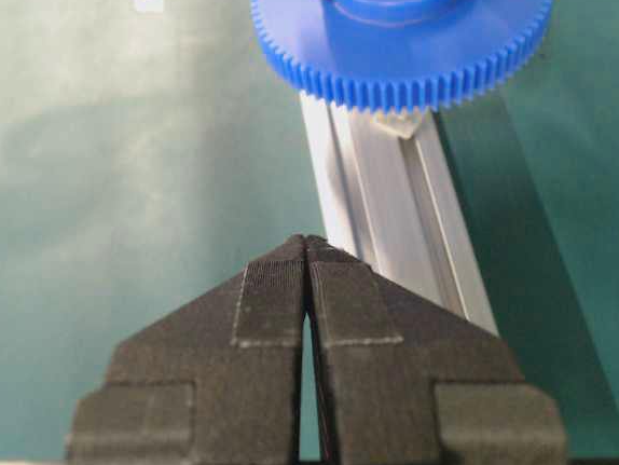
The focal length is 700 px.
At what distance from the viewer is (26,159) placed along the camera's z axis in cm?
36.7

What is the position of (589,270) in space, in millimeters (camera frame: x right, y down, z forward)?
(122, 16, 307)

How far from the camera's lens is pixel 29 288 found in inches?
12.97

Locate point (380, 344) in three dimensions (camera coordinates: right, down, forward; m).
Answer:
(0.009, 0.015, 0.094)

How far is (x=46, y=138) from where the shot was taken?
373 mm

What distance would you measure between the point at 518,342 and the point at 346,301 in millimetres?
204

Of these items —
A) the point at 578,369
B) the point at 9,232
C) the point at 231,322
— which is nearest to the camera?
the point at 231,322

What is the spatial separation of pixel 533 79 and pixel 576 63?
0.96 inches

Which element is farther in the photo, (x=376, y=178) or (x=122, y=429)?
(x=376, y=178)

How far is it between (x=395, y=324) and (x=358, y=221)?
8.50 inches

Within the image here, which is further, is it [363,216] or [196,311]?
[363,216]

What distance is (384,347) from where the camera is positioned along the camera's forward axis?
0.304 ft

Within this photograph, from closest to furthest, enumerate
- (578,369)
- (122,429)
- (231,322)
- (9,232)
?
(122,429), (231,322), (578,369), (9,232)

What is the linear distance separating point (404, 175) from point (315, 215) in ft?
0.154

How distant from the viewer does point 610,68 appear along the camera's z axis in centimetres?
35.9

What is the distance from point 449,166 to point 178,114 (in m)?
0.144

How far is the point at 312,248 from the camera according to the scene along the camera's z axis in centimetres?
14.3

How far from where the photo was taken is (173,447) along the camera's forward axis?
0.078 metres

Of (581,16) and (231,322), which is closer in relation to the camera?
(231,322)

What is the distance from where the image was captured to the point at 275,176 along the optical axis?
1.136 ft

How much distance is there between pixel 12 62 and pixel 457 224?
0.273 metres

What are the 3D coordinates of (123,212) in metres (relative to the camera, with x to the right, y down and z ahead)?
(-0.092, -0.010, 0.345)

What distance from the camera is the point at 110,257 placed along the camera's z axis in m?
0.333
